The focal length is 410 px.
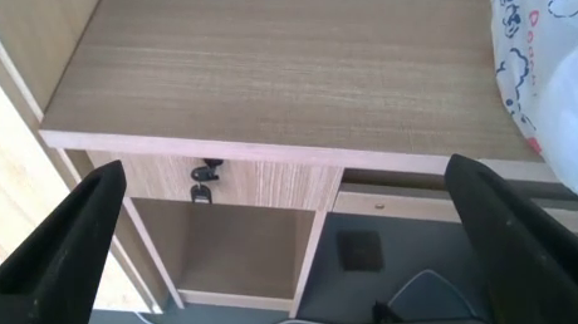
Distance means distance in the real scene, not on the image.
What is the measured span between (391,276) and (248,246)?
0.367 meters

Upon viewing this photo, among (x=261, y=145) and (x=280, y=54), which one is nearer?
(x=261, y=145)

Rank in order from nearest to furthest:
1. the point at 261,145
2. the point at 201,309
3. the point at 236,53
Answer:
the point at 261,145 → the point at 236,53 → the point at 201,309

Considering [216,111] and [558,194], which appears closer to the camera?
[216,111]

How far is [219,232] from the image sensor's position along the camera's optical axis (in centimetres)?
93.0

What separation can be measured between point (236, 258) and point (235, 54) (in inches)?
21.85

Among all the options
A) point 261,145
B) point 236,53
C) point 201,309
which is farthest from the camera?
point 201,309

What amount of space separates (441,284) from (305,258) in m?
0.510

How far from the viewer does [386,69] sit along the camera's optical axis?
18.36 inches

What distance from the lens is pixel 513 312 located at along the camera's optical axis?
0.335 ft

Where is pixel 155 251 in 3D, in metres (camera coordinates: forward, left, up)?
(0.665, 0.224, -0.151)

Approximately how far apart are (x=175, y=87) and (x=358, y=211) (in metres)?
0.259

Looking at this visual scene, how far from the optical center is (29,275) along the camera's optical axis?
0.269ft

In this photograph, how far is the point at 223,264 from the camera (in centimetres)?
88.9

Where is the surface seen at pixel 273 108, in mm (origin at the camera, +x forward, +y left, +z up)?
(417, 16, 52)

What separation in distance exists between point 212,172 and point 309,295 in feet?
2.138

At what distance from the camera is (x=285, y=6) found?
0.521 meters

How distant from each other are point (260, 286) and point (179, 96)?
568mm

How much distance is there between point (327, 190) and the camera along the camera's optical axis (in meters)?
0.476

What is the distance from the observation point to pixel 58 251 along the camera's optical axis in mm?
85

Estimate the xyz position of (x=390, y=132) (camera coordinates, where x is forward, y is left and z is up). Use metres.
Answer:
(0.411, -0.096, 0.027)

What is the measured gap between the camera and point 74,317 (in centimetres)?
8.8
